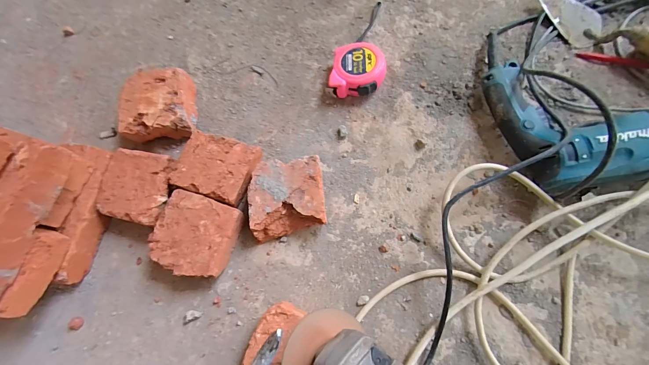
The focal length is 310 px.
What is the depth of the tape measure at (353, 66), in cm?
50.7
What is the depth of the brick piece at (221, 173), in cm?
47.0
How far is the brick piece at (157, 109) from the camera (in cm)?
50.3
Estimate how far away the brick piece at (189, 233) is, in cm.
44.2
